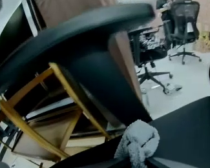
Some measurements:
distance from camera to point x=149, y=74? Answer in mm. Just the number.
1151

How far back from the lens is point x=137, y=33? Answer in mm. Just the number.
782

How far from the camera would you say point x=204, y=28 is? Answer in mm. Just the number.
1469

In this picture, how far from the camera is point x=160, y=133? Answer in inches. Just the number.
4.8

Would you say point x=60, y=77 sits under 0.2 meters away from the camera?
no

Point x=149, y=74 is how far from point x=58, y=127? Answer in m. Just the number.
1.099

